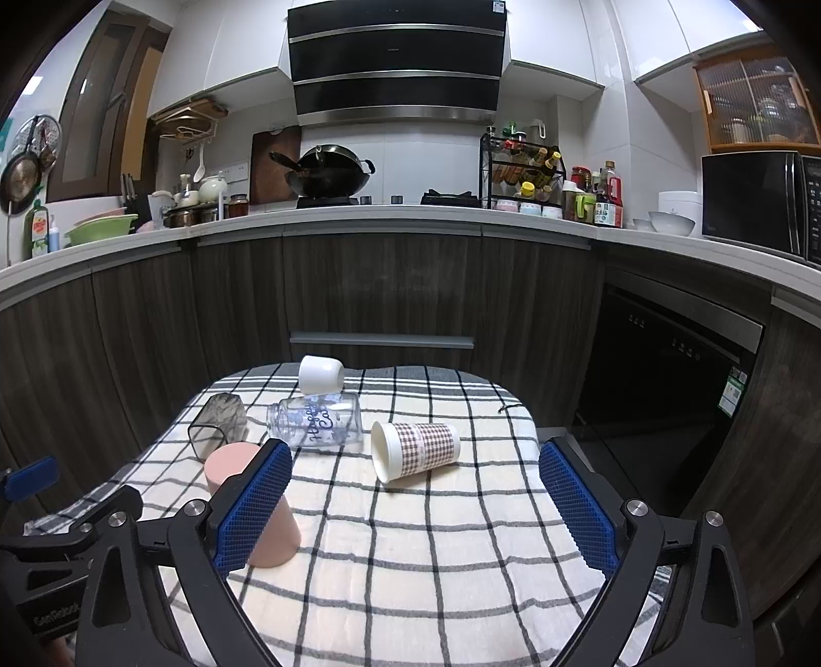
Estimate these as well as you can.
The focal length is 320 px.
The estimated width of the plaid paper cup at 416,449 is 2.4 inches.
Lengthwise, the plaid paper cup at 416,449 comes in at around 4.2 inches.
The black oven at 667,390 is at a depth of 21.6 inches.
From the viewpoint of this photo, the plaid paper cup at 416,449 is 13.3 inches away.
